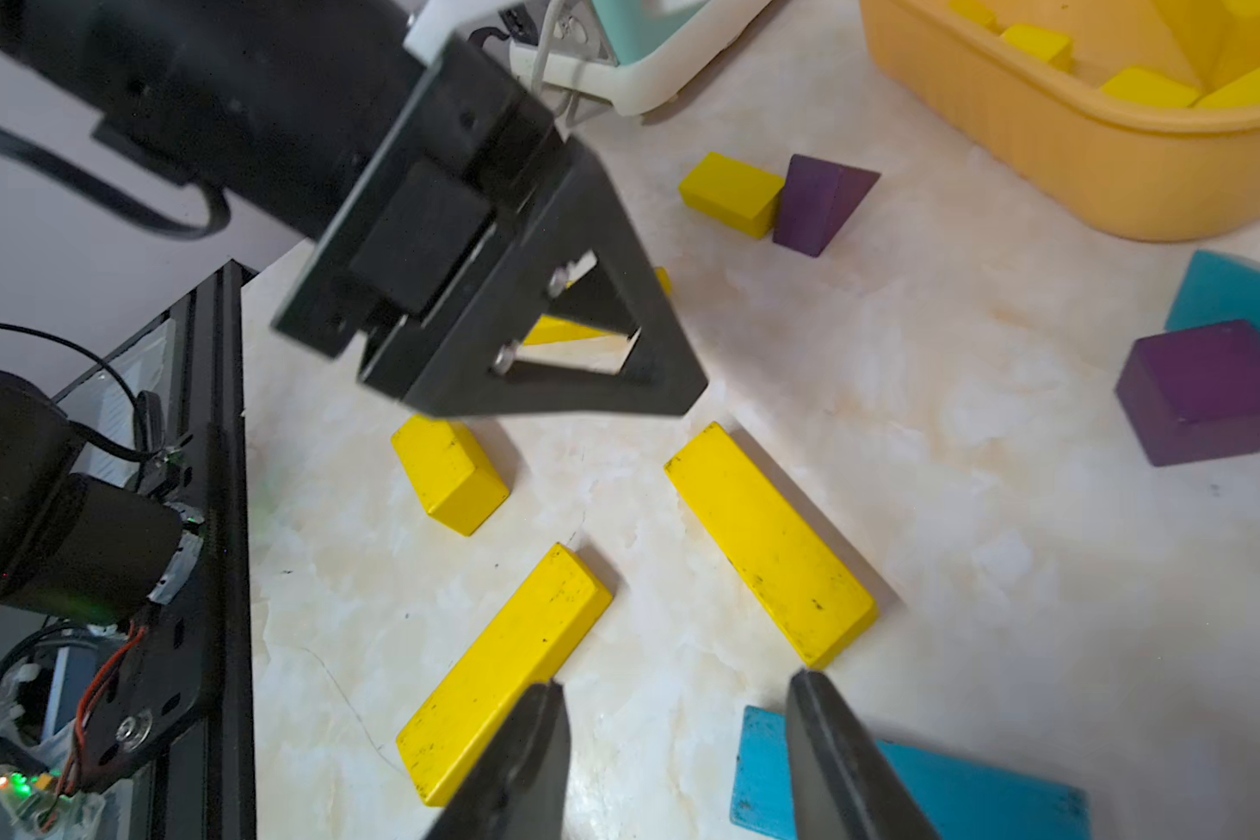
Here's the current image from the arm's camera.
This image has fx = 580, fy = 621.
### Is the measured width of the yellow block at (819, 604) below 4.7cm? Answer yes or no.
yes

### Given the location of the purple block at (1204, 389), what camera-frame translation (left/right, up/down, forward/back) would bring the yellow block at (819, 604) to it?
right 10.8cm, up 6.6cm, back 2.1cm

